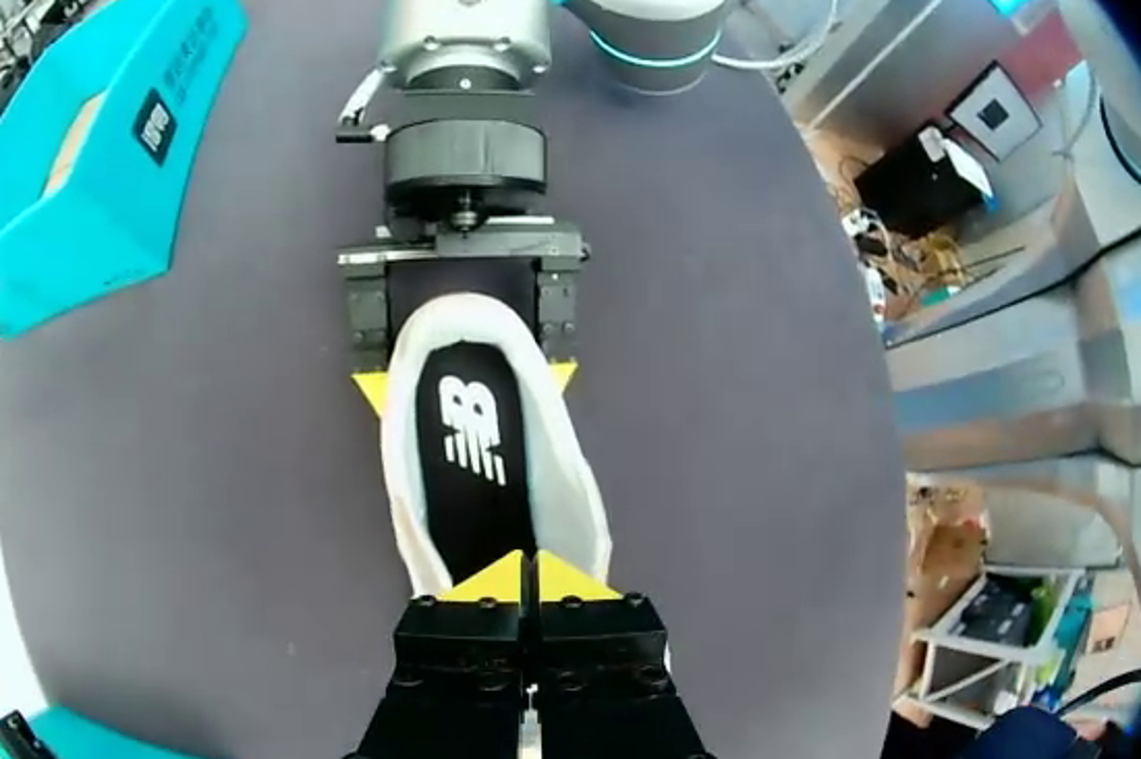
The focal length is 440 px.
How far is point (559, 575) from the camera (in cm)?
10.1
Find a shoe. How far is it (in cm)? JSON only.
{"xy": [486, 473], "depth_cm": 23.2}
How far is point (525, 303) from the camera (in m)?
0.29
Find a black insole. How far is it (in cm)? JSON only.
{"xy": [467, 401], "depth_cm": 23.7}
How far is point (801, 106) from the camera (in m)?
1.36
